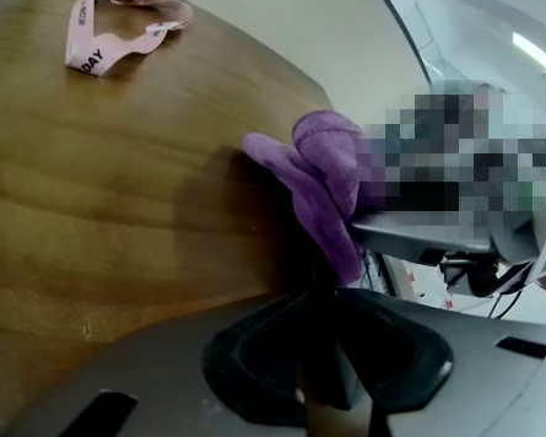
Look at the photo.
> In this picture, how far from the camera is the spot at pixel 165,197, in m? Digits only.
0.096
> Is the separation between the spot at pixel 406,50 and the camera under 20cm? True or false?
false
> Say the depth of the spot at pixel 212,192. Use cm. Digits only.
11.4
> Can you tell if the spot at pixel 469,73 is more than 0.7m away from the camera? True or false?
true
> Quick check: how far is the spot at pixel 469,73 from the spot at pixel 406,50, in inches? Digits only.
143.4
